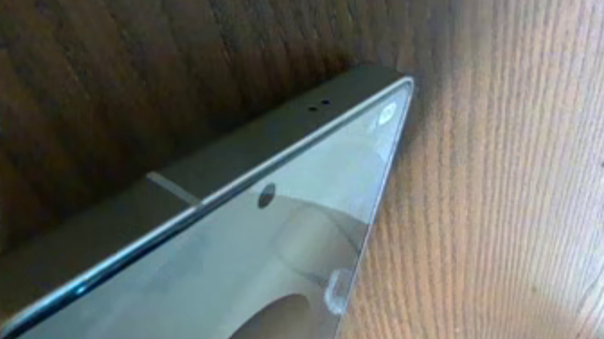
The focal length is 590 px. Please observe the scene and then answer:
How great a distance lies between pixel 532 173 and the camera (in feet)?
0.584

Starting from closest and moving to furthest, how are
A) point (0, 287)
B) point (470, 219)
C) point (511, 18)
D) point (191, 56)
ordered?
point (0, 287) < point (191, 56) < point (511, 18) < point (470, 219)

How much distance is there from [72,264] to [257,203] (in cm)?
2.8

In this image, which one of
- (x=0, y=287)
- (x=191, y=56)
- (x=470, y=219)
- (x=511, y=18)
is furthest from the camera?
(x=470, y=219)

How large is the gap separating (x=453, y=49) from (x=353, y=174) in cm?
3.5

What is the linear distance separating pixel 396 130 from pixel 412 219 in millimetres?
44

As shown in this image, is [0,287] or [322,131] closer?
[0,287]

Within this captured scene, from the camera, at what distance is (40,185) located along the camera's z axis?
7.2cm

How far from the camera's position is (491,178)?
0.161 m

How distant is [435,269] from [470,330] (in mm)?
70

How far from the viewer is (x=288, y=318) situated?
0.359ft

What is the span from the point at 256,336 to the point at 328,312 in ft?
0.102

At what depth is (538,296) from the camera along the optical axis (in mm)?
264

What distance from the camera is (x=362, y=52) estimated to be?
100mm

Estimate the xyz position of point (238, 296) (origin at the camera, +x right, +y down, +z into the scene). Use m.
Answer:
(-0.010, 0.019, 0.088)

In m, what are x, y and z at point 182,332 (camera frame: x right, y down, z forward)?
(-0.017, 0.023, 0.079)

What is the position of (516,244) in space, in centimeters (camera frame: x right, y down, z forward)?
(7.2, 2.6, 20.4)

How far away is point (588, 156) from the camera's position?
0.203m

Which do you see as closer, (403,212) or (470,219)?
(403,212)

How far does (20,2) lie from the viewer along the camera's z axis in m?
0.059

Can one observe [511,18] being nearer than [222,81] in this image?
No

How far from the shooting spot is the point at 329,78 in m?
0.098

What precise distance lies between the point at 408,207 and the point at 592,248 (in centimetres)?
17.2
